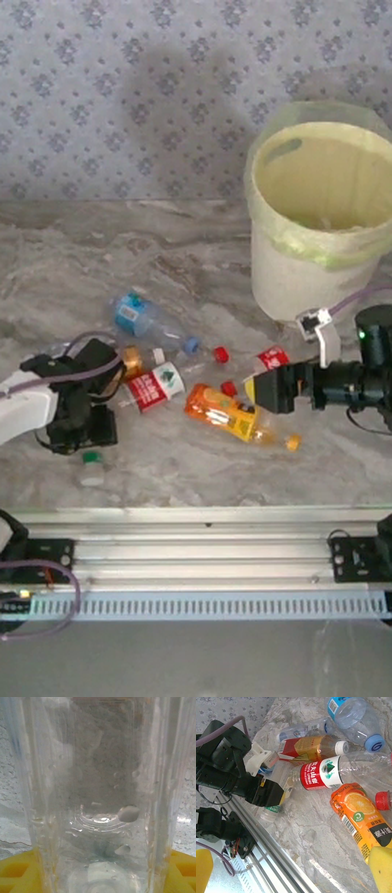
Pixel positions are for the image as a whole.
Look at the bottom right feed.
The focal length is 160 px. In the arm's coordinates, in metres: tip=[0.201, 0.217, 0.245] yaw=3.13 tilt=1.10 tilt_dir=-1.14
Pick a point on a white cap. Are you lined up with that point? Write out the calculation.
White cap: pixel (342, 747)
Where the gripper would land if it went straight down: (384, 869)
Offset right in the picture ≈ -0.008 m
Offset up in the picture ≈ 0.225 m
Picture right, in the arm's axes = (cos(yaw), sin(yaw)) = (cos(3.13), sin(3.13)) = (-1.000, 0.012)
Picture up, in the arm's axes = (-sin(yaw), cos(yaw)) = (-0.012, -1.000)
Move = offset right × picture right + offset up × picture up = -0.008 × (-1.000, 0.012) + 0.225 × (-0.012, -1.000) = (0.005, -0.225) m
Goal = tip + move = (0.201, 0.217) + (0.005, -0.225) = (0.206, -0.008) m
Length of the move = √(0.005² + (-0.225)²) = 0.225 m
Lined up (within 0.02 m)? 0.225 ≥ 0.02, so no
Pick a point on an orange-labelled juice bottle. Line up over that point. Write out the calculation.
Orange-labelled juice bottle: pixel (360, 815)
Where the gripper would land if it went straight down: (384, 869)
Offset right in the picture ≈ -0.001 m
Offset up in the picture ≈ 0.073 m
Picture right, in the arm's axes = (cos(yaw), sin(yaw)) = (cos(3.13), sin(3.13)) = (-1.000, 0.012)
Picture up, in the arm's axes = (-sin(yaw), cos(yaw)) = (-0.012, -1.000)
Move = offset right × picture right + offset up × picture up = -0.001 × (-1.000, 0.012) + 0.073 × (-0.012, -1.000) = (0.000, -0.073) m
Goal = tip + move = (0.201, 0.217) + (0.000, -0.073) = (0.201, 0.144) m
Length of the move = √(0.000² + (-0.073)²) = 0.073 m
Already lined up (within 0.02 m)? 0.073 ≥ 0.02, so no
